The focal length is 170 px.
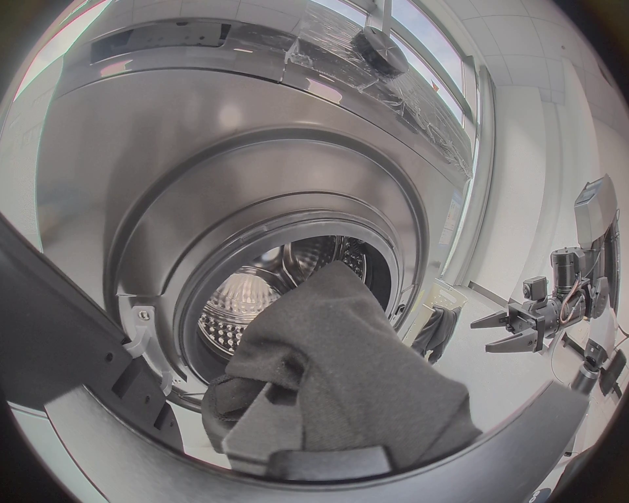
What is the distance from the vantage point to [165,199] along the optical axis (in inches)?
3.55

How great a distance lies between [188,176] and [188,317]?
0.393 feet

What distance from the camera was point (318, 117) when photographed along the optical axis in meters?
0.11

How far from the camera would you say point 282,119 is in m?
0.10

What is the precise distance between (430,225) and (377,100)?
0.20 meters

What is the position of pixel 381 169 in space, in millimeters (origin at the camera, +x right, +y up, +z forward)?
(69, 84, 158)

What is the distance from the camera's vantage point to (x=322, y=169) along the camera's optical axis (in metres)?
0.14

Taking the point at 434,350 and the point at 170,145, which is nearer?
the point at 170,145

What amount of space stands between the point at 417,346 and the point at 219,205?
73.2 centimetres

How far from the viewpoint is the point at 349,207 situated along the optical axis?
16.5 cm

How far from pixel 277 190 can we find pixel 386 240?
14.5 cm

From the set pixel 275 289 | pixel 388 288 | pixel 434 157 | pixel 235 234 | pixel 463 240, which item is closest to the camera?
pixel 235 234

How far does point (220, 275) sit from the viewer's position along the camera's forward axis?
12.7cm

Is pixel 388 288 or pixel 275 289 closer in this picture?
pixel 388 288

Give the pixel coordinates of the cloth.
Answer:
(353,367)

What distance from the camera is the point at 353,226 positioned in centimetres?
16.9

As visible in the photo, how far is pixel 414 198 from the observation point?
0.19 metres

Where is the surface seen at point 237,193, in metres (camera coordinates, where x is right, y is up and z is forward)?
(-0.056, 0.042, 0.115)
